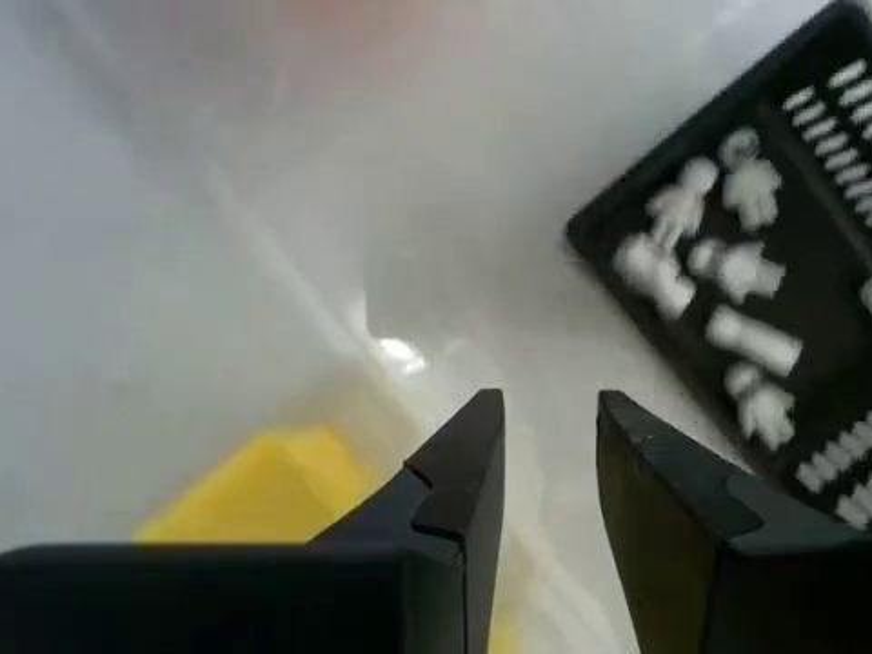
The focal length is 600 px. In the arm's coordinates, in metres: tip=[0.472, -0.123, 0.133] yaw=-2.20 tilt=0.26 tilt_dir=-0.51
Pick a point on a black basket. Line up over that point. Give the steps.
Black basket: at (800, 273)
Where the gripper would land: (542, 338)
Error right in the image ≈ 0.103 m
Error up in the image ≈ 0.027 m
Image right, in the arm's axes = (cos(yaw), sin(yaw)) = (cos(-2.20), sin(-2.20)) = (-0.589, -0.808)
Image up, in the arm's axes = (-sin(yaw), cos(yaw)) = (0.808, -0.589)
Move = error right · image right + error up · image up = 0.103 · (-0.589, -0.808) + 0.027 · (0.808, -0.589) = (-0.039, -0.099) m
Goal = tip + move = (0.472, -0.123) + (-0.039, -0.099) = (0.433, -0.222) m
Distance to move = √((-0.039)² + (-0.099)²) = 0.106 m
Lined up before moving (within 0.02 m)? 0.106 ≥ 0.02, so no
